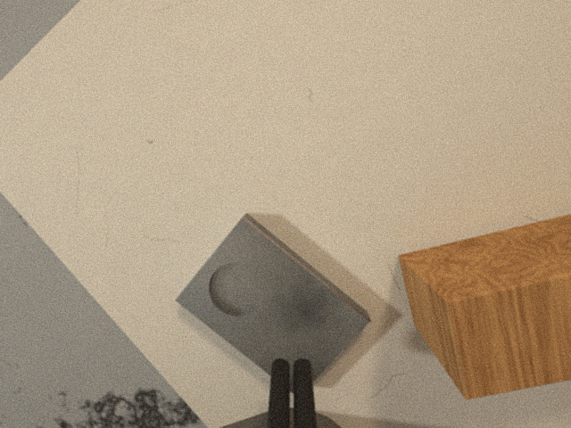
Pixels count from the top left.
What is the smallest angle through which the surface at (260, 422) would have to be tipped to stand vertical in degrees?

0°.

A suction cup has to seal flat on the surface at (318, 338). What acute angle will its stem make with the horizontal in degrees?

90°.

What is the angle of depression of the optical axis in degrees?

81°.

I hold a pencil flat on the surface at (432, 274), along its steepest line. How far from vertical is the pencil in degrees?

0°.

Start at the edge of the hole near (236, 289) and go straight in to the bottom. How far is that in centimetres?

0.3 centimeters.

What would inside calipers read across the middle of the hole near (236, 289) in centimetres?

2.2 centimeters.

